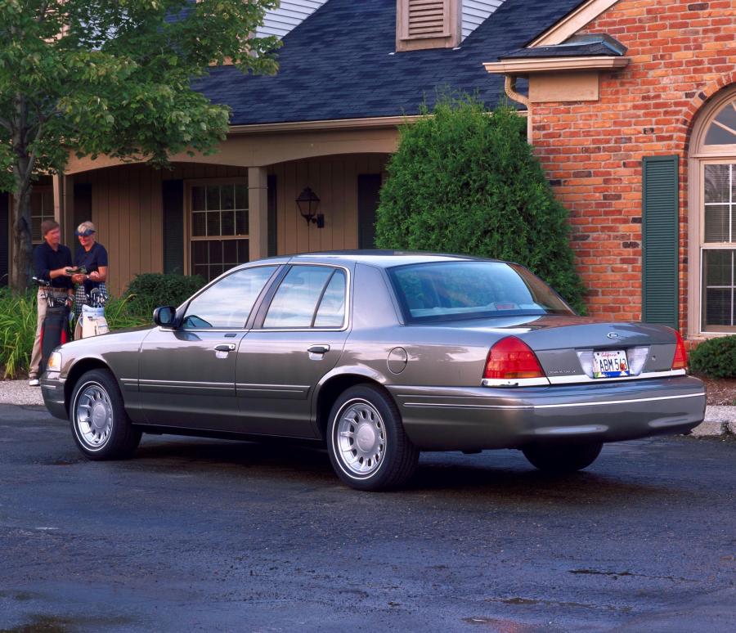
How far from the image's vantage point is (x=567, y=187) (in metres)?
15.2

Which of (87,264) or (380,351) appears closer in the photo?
(380,351)

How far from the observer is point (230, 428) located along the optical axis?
8.95 meters

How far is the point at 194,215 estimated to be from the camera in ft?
74.5

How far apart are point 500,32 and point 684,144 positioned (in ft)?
21.5

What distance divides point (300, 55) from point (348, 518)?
1544cm

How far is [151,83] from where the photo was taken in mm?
17156

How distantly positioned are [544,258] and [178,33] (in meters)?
6.58

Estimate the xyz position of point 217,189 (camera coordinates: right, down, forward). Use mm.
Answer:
(-2517, -2133, 22531)

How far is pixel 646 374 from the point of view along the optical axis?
26.5 ft

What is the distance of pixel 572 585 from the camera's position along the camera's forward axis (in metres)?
5.63

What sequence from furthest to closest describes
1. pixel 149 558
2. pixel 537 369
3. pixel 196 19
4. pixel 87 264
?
pixel 196 19 > pixel 87 264 > pixel 537 369 > pixel 149 558

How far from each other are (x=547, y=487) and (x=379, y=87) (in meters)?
11.9

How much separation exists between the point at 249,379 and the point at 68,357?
75.5 inches

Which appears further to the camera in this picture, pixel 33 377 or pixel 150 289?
pixel 150 289

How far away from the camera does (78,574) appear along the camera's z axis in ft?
19.5

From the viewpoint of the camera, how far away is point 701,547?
6418mm

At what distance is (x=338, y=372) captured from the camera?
26.8 feet

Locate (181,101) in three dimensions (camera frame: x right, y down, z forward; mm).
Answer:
(-2428, -2802, 17531)

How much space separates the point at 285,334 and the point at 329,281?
0.44 m

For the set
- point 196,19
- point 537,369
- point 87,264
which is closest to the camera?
point 537,369

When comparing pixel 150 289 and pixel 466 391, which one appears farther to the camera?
pixel 150 289

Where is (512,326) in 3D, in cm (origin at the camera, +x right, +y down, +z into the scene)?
(84, 6, 784)
